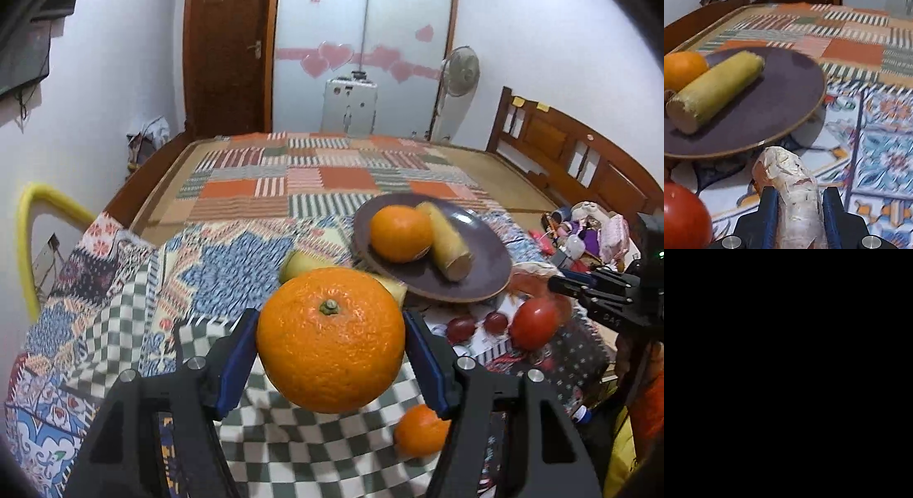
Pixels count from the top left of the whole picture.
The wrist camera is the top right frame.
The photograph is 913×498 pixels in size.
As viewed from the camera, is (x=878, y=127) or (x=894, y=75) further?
(x=894, y=75)

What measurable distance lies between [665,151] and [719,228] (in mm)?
72

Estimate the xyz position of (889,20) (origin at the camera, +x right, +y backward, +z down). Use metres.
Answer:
(0.456, -1.011, -0.480)

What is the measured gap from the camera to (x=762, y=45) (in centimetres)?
85.2

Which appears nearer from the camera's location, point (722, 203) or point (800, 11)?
point (722, 203)

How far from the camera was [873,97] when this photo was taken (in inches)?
9.84

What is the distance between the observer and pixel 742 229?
0.088 metres

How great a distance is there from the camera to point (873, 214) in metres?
0.150

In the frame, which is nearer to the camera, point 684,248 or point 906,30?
point 684,248

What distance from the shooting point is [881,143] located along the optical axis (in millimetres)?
198

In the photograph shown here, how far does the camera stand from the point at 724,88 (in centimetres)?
22.2

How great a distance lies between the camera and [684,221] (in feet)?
0.372

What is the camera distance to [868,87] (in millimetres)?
264

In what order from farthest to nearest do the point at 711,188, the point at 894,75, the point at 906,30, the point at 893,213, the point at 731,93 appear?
the point at 906,30, the point at 894,75, the point at 731,93, the point at 711,188, the point at 893,213

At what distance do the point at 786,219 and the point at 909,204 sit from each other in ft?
0.308

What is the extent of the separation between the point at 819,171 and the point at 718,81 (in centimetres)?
12.0

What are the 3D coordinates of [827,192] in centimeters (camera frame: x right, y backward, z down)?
(1.8, -11.1, 3.1)

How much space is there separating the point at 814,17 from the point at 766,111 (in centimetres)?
96.1

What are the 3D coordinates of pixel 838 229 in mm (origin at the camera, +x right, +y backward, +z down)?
(18, -85, 38)

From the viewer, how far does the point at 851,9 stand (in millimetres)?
1157

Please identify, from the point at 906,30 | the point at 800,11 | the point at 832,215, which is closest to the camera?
the point at 832,215

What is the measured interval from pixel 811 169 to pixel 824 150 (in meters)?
0.022

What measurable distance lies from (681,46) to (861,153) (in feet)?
3.127
